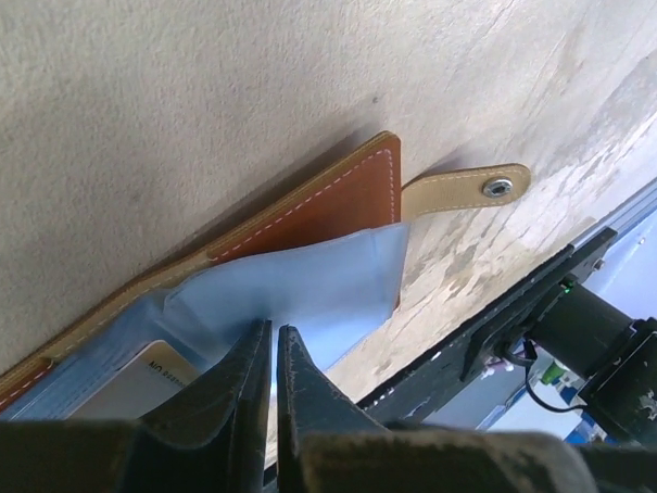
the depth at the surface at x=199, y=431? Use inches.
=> 2.6 inches.
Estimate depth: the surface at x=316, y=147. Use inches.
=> 4.9 inches.
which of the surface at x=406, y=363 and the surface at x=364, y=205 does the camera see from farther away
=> The surface at x=406, y=363.
